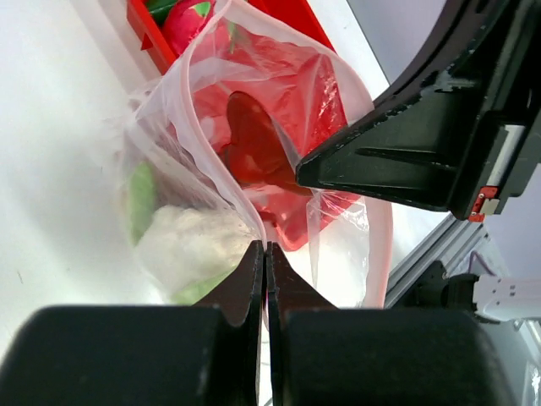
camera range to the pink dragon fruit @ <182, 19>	0.43 metres
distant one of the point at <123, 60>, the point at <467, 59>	the point at <123, 60>
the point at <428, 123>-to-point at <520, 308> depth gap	0.31 metres
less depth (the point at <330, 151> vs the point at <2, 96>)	the point at <330, 151>
